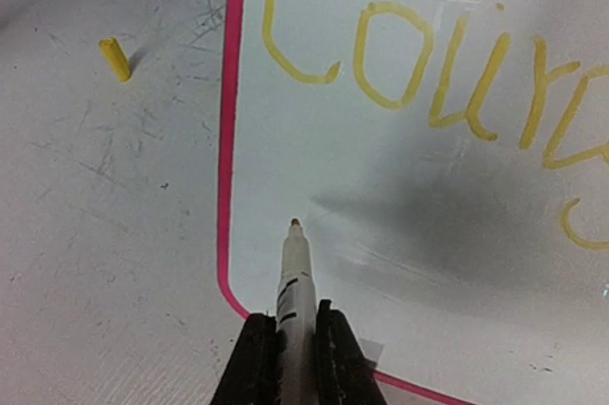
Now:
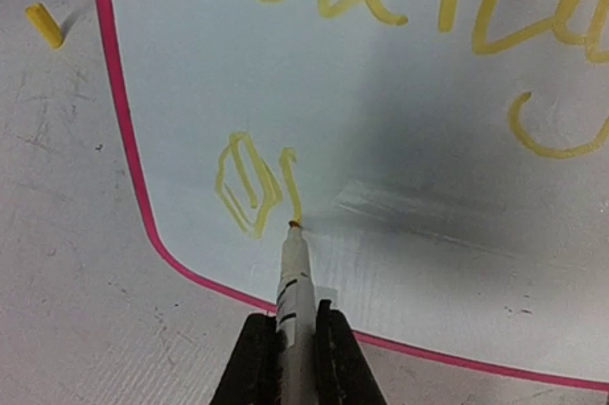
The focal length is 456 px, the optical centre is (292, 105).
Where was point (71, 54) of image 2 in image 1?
[139, 90]
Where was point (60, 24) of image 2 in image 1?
[128, 58]
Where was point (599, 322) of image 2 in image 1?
[607, 380]
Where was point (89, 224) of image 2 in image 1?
[150, 256]
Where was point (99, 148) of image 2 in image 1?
[165, 186]
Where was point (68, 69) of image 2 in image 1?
[135, 104]
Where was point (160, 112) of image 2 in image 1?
[265, 178]
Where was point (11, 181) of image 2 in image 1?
[72, 205]
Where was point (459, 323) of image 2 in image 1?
[490, 373]
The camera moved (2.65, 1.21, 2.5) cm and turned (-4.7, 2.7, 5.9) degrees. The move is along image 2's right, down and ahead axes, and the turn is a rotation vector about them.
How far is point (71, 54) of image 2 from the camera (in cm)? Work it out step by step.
Same point in image 1: (139, 90)
Lens distortion: too large to triangulate
Depth by eye ≈ 31.1 cm
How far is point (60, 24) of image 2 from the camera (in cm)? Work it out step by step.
Same point in image 1: (128, 58)
Lens distortion: too large to triangulate
Depth by eye ≈ 33.2 cm
